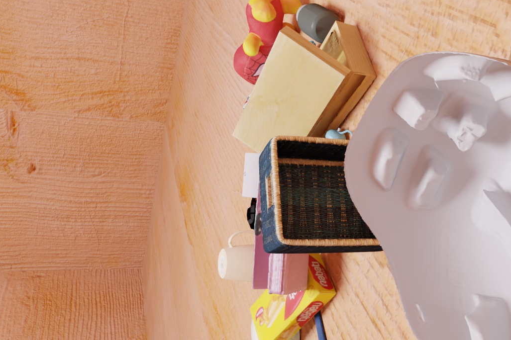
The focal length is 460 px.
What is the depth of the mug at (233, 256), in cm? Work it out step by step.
Opposite edges: (238, 231), (238, 281)
Real size: about 11.0 cm
Apparent size = 281 - 231 = 50 px
Depth = focal length * real size / apparent size = 460 * 11.0 / 50 = 101.2 cm
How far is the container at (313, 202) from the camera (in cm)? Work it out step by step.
Opposite edges: (264, 247), (381, 247)
Real size: about 15.9 cm
Apparent size = 381 - 264 = 117 px
Depth = focal length * real size / apparent size = 460 * 15.9 / 117 = 62.5 cm
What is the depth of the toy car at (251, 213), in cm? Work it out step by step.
Opposite edges: (254, 197), (251, 228)
Real size: about 7.7 cm
Apparent size = sqrt((254 - 251)^2 + (228 - 197)^2) = 31 px
Depth = focal length * real size / apparent size = 460 * 7.7 / 31 = 114.3 cm
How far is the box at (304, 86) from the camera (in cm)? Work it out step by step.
Opposite edges: (233, 135), (357, 28)
Real size: about 28.5 cm
Apparent size = sqrt((357 - 233)^2 + (135 - 28)^2) = 164 px
Depth = focal length * real size / apparent size = 460 * 28.5 / 164 = 79.9 cm
